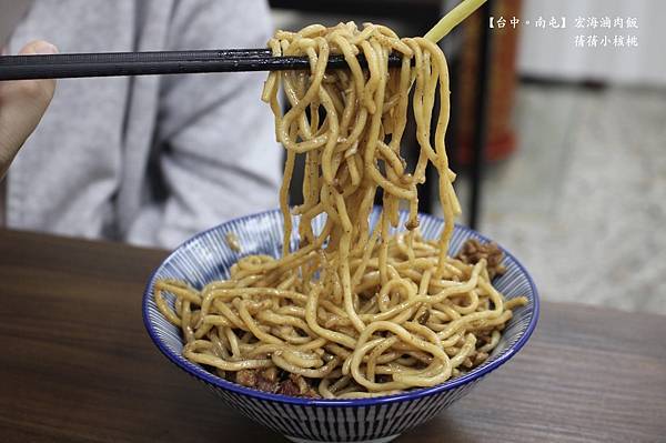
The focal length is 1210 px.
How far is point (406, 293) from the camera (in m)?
0.63
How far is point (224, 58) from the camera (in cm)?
57.4
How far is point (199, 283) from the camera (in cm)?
66.4
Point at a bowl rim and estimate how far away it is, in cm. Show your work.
Position in the image: (334, 402)
Endpoints: (148, 332), (517, 349)
Apparent size = √((517 - 148)² + (349 - 332)²) = 369 px
Real size ≈ 17.0 cm
Distance = focal length · real size / apparent size = 1210 · 17.0 / 369 = 55.7 cm
